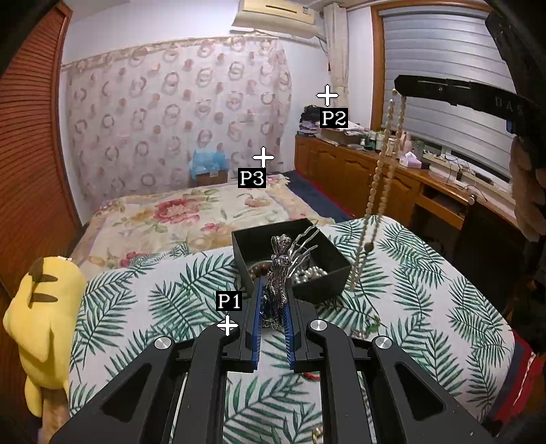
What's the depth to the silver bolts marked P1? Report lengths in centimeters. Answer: 8 cm
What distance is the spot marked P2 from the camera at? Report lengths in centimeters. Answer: 200 cm
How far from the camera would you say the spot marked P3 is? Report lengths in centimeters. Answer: 213 cm
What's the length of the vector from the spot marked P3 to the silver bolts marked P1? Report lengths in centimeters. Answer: 221 cm
